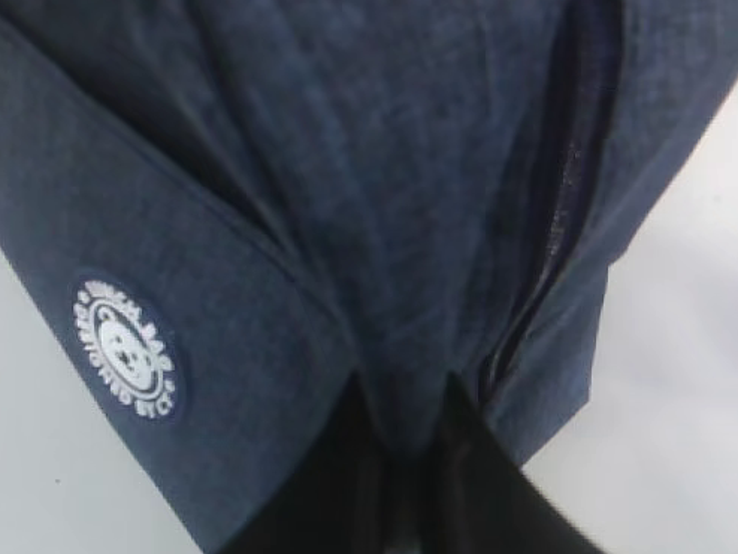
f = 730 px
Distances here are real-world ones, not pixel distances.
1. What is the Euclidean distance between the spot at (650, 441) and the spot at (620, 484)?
1.9 cm
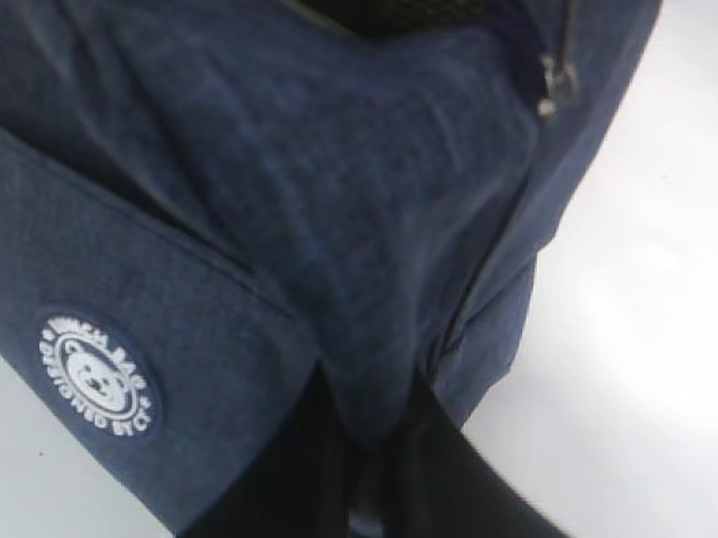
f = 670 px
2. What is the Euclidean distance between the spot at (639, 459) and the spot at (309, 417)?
19.6 cm
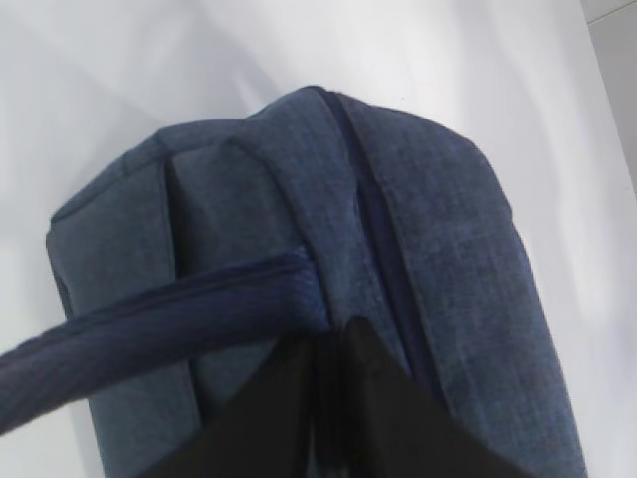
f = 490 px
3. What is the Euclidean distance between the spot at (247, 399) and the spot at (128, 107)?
25.6 cm
